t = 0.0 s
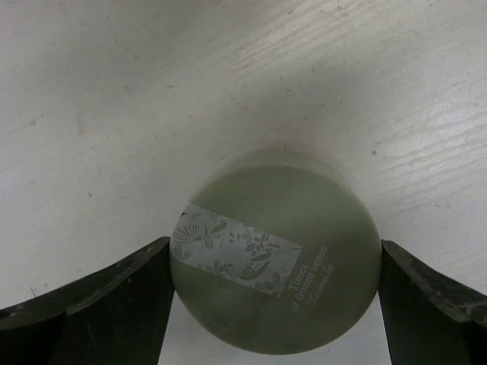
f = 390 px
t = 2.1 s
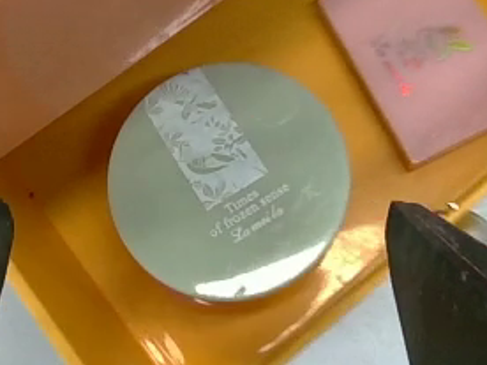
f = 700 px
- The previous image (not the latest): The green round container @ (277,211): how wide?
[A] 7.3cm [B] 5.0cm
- [A]
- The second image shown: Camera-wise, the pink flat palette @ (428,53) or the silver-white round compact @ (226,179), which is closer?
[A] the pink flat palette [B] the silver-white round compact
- [B]
